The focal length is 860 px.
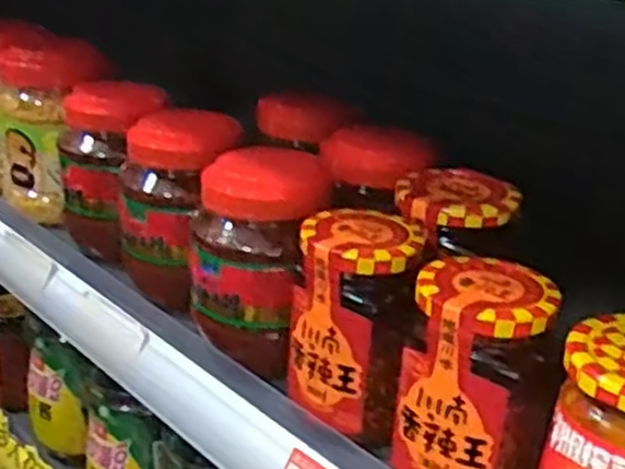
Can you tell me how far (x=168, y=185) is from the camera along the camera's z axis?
537 millimetres

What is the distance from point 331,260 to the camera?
389 millimetres

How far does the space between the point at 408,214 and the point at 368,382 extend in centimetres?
8.9

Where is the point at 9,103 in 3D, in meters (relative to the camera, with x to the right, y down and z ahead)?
(-0.232, -0.100, 0.651)

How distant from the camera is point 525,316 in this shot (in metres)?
0.340

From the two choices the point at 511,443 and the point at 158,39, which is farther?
the point at 158,39

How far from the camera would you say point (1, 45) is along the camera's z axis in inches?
25.74

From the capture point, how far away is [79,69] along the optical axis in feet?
2.269

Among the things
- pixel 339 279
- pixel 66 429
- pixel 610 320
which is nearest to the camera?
pixel 610 320

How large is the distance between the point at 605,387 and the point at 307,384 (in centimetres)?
16.5

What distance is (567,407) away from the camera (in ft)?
1.066

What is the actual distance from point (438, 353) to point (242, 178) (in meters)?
0.159

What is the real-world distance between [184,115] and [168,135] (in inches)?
0.83

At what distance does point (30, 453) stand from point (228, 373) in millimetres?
359

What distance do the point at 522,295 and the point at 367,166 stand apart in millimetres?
195

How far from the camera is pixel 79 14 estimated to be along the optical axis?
2.260ft

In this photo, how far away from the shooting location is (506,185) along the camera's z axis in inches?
18.24

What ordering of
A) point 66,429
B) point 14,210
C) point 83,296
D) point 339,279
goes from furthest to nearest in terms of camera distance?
point 66,429 → point 14,210 → point 83,296 → point 339,279

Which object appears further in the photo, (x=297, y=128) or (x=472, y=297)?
(x=297, y=128)

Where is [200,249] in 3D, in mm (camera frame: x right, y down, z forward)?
(-62, 8, 472)

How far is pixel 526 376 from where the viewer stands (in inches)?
13.79

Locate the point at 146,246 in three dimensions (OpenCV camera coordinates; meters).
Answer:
(-0.101, 0.007, 0.523)
